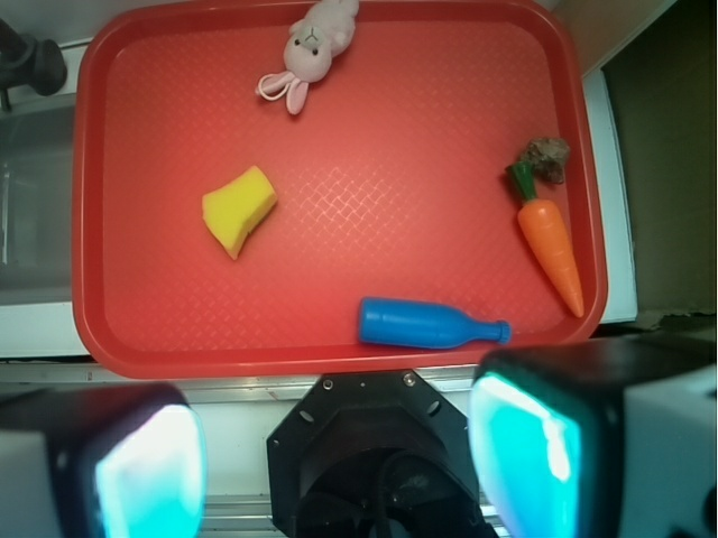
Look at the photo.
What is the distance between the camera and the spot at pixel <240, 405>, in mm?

approximately 281 mm

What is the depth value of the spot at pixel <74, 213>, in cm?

approximately 27.5 cm

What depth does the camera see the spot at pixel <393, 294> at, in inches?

approximately 11.2 in

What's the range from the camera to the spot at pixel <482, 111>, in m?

approximately 0.293 m

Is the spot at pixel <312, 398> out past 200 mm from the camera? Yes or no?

yes

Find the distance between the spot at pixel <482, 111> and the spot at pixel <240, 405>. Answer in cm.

approximately 30.1 cm

